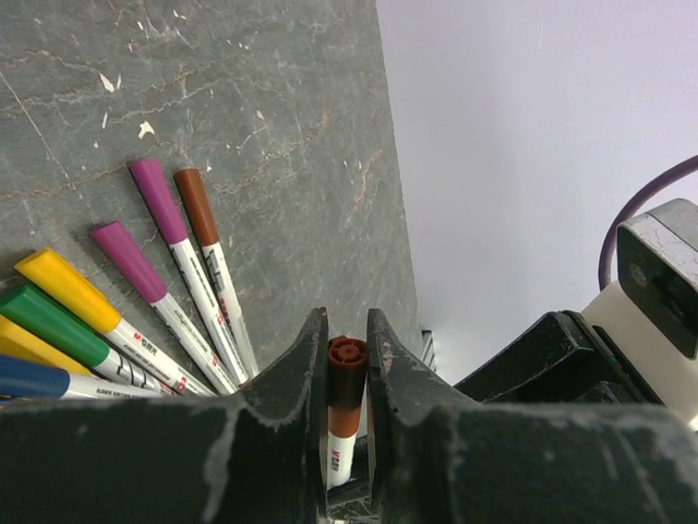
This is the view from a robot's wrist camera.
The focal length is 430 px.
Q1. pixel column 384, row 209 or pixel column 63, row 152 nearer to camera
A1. pixel column 63, row 152

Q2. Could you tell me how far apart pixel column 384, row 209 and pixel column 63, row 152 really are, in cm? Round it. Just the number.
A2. 44

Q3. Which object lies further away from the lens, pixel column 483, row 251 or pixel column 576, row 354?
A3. pixel column 483, row 251

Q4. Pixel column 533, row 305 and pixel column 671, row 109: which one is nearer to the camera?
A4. pixel column 671, row 109

